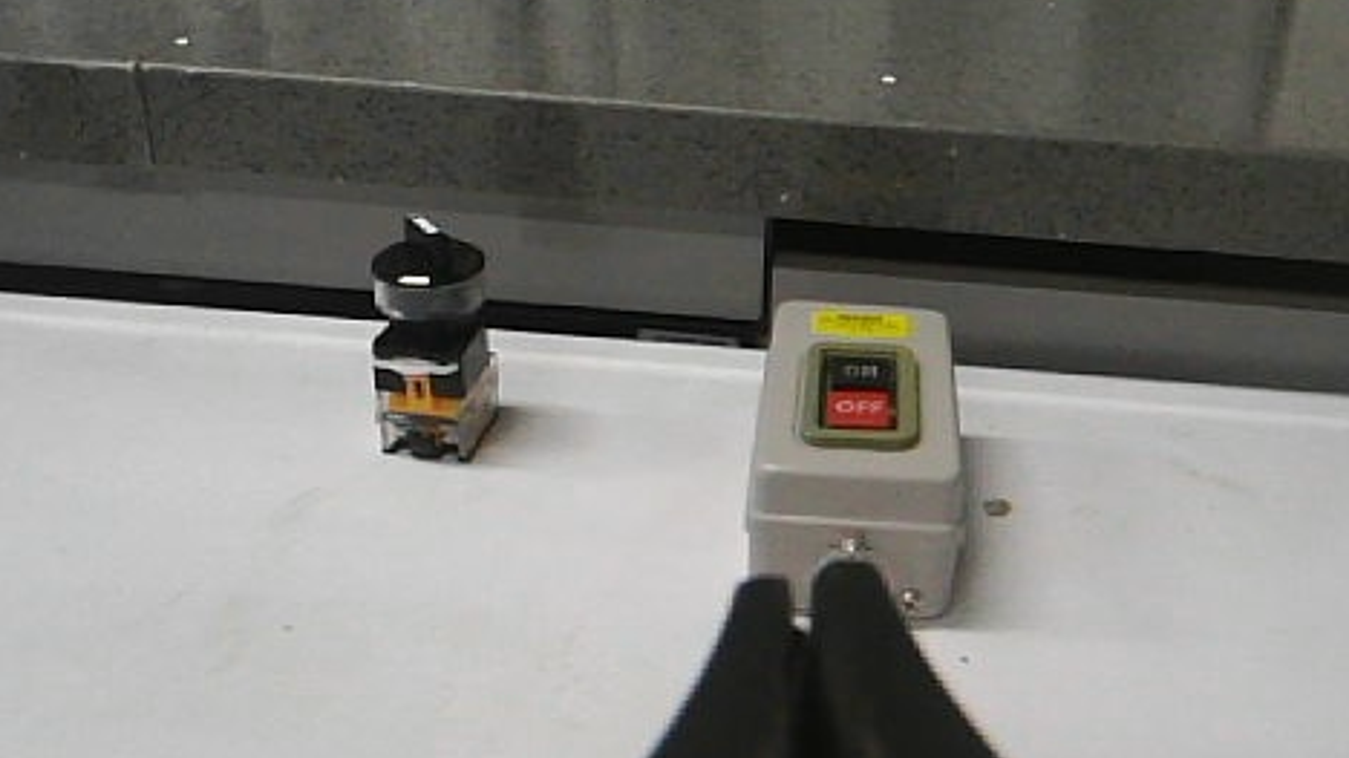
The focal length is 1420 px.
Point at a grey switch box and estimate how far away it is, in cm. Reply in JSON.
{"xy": [857, 456], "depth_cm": 38.1}
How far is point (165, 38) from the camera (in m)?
0.529
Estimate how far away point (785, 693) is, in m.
0.091
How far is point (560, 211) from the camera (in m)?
0.515
